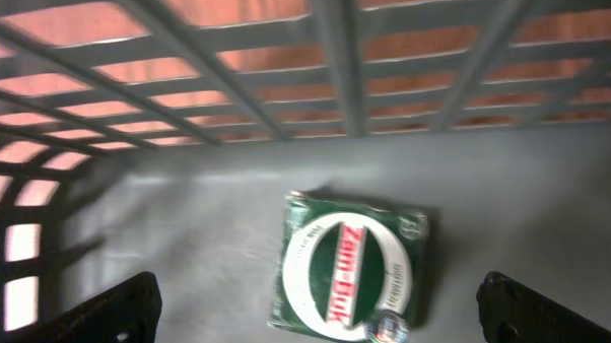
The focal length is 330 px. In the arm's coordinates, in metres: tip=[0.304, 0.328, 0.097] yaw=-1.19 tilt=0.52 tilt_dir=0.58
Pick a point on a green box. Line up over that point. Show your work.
Green box: pixel (349, 272)
Going straight down, the gripper lands at: (326, 258)
Error right in the picture ~ 0.010 m
Error up in the picture ~ -0.006 m
Picture right, in the arm's axes = (cos(yaw), sin(yaw)) = (cos(-1.19), sin(-1.19)) = (0.372, -0.928)
Picture up, in the arm's axes = (-sin(yaw), cos(yaw)) = (0.928, 0.372)
Move = error right * picture right + error up * picture up = 0.010 * (0.372, -0.928) + (-0.006) * (0.928, 0.372) = (-0.002, -0.012) m
Target = tip + move = (0.304, 0.328) + (-0.002, -0.012) = (0.302, 0.316) m
Length of the move = sqrt((-0.002)**2 + (-0.012)**2) = 0.012 m
Lined up already (within 0.02 m)? 0.012 < 0.02, so yes
